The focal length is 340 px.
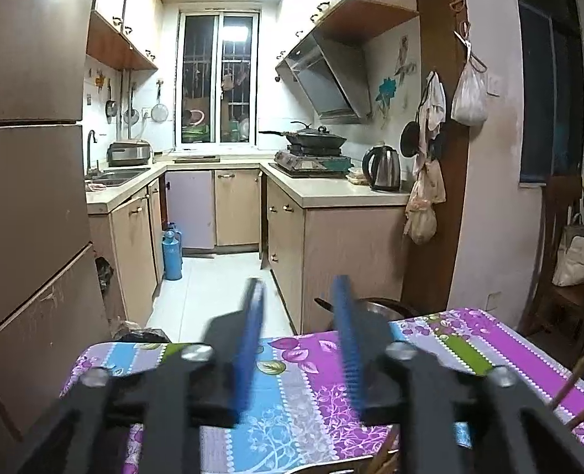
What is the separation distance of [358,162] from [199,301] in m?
1.351

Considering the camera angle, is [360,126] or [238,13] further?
[238,13]

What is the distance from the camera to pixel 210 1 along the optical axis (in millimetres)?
2576

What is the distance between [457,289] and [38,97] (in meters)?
1.593

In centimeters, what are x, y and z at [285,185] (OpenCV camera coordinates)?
(-3.1, -25.8, 169.6)

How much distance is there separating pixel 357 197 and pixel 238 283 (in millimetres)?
1291

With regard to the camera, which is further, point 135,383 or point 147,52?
point 147,52

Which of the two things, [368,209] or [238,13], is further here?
[238,13]

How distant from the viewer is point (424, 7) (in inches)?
46.09

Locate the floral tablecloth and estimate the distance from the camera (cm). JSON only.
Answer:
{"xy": [508, 356], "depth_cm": 47.0}

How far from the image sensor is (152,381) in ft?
0.236

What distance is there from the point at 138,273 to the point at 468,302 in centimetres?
163.1

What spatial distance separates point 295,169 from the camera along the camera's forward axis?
1.927 m

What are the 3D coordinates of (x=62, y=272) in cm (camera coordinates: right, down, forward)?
(-55.7, 9.9, 68.8)

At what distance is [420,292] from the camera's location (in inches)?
59.26

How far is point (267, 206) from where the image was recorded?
244.2 centimetres

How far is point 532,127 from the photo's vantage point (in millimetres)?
1281

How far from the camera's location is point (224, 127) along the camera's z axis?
10.300ft
